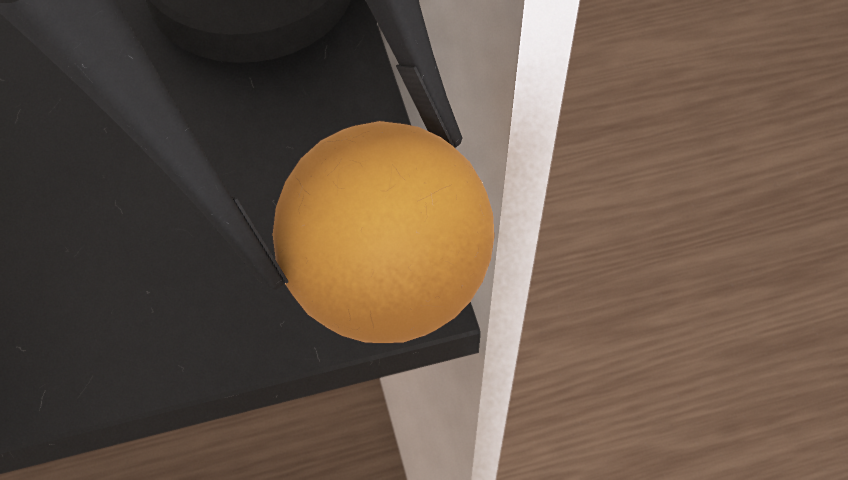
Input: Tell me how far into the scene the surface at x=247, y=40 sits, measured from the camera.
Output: 65.6 centimeters
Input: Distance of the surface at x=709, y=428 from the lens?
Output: 152.6 centimeters
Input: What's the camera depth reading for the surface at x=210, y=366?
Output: 56.5 centimeters
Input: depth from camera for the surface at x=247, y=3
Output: 65.9 centimeters
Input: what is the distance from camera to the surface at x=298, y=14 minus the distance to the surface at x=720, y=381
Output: -90.8 centimeters
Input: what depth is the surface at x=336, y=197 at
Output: 32.3 centimeters
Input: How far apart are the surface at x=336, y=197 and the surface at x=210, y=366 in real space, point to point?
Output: 27.1 centimeters
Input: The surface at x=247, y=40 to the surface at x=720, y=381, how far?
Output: 112.6 centimeters
